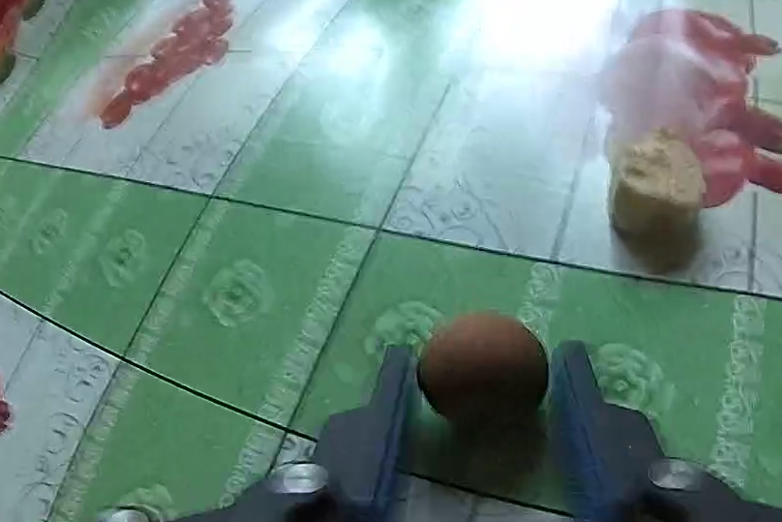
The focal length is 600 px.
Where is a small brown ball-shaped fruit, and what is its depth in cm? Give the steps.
Pixel: (481, 363)
Endpoints: (474, 313), (490, 421)
Span in pixels = √((490 − 474)² + (421 − 313)²) = 109 px
Physical span ≈ 2.2 cm
Distance from the camera = focal length × physical span / span in pixels = 600 × 2.2 / 109 = 12.1 cm
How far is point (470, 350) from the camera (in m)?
0.113
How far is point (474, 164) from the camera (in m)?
0.169
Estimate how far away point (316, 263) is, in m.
0.157
